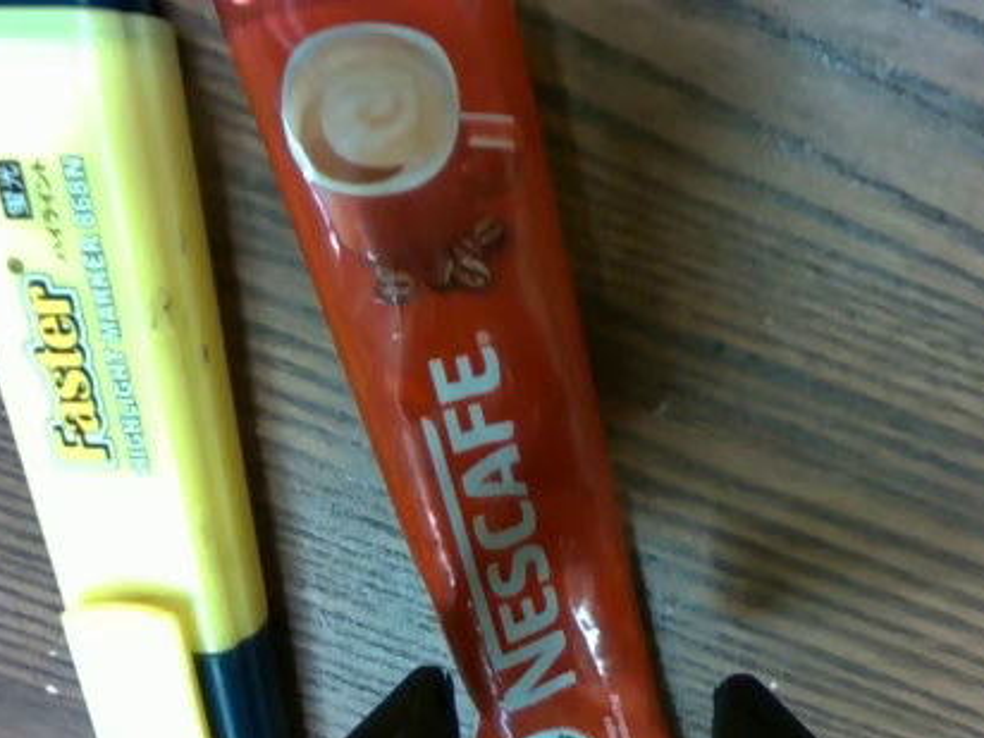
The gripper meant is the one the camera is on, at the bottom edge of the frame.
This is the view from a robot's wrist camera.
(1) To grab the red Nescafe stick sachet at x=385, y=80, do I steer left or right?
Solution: Left
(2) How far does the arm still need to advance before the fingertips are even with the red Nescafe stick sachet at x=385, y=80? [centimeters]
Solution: 1.2cm
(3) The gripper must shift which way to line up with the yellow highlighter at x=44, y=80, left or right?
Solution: Left
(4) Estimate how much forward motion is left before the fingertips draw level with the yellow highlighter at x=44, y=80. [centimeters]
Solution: 1.1cm
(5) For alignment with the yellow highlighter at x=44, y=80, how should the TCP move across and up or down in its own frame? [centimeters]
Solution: Left: 5.4cm, up: 7.1cm
